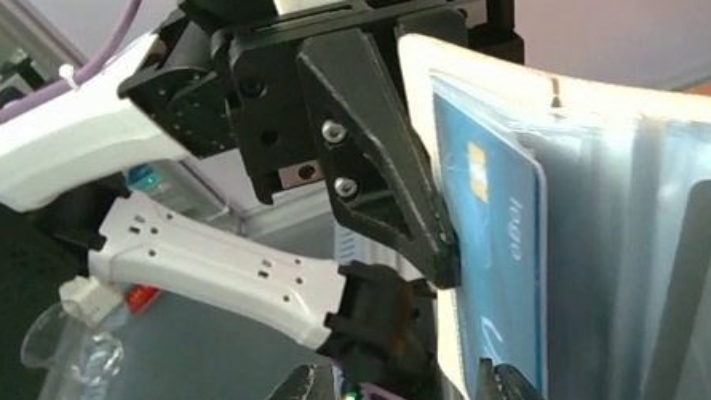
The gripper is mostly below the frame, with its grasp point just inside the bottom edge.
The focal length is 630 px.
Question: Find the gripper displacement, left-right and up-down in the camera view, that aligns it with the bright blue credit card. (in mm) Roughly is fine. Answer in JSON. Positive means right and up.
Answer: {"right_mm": 16, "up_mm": 20}

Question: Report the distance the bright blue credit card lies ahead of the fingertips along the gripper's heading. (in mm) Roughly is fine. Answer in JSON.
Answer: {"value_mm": 32}

